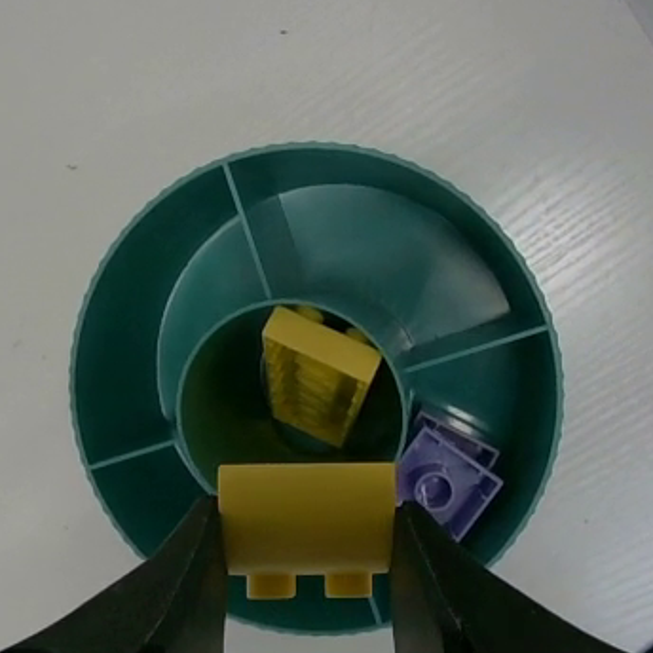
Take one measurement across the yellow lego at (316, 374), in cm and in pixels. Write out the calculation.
Actual span ≈ 3.0 cm
Edges: (264, 348), (363, 398)
Span in pixels = √((363 - 264)² + (398 - 348)²) = 111 px
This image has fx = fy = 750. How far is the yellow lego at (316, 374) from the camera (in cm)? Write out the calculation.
Depth = focal length × actual span / span in pixels = 750 × 3.0 / 111 = 20.3 cm
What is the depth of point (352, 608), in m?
0.238
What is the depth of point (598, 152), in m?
0.286
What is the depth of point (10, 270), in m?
0.326
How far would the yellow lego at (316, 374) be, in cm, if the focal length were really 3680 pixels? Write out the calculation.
Depth = focal length × actual span / span in pixels = 3680 × 3.0 / 111 = 99.5 cm
